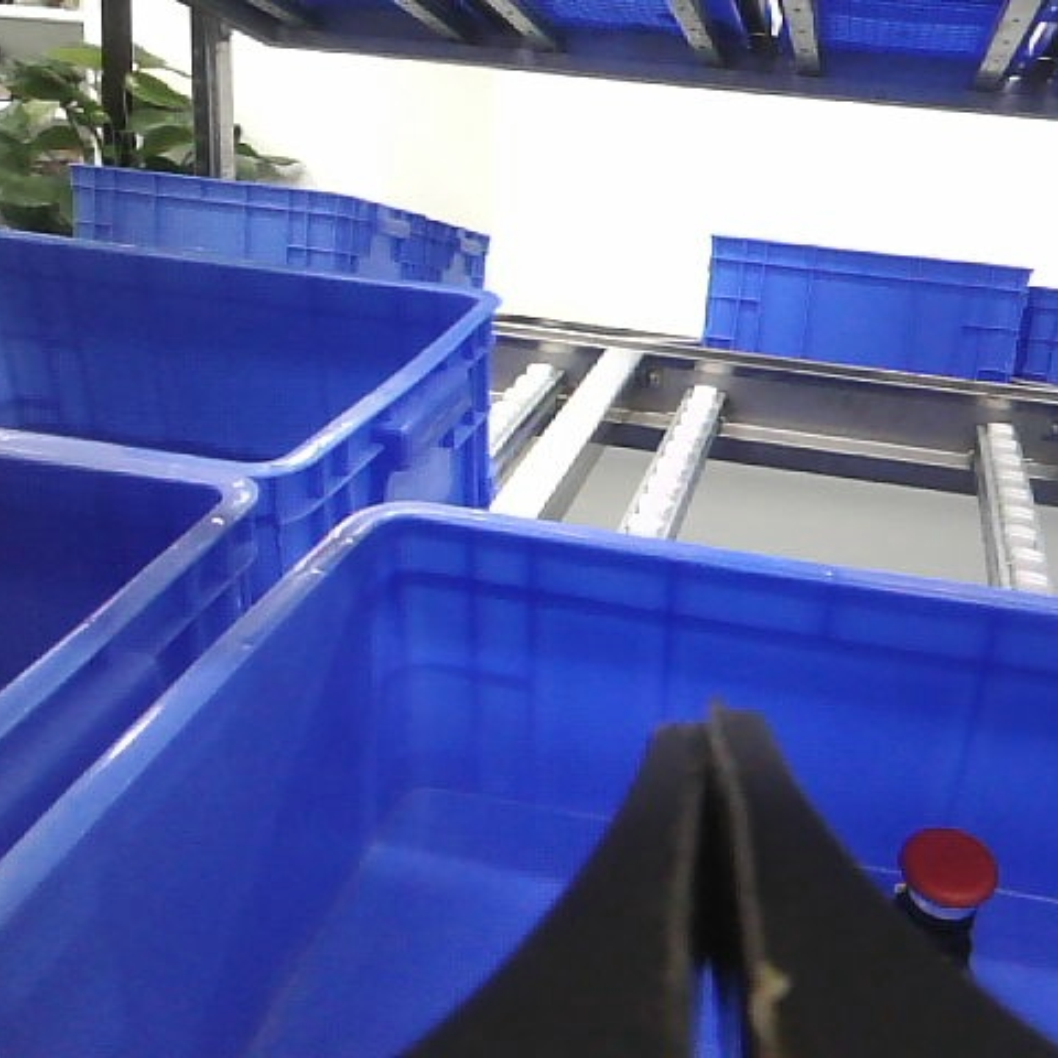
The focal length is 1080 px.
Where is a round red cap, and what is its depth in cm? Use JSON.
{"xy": [946, 865], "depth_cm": 43.8}
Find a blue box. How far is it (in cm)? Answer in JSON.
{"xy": [843, 307], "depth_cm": 147.9}
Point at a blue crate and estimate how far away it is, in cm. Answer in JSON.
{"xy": [338, 821], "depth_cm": 48.6}
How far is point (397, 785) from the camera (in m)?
0.540
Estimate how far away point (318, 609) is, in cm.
43.9
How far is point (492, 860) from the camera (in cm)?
52.1
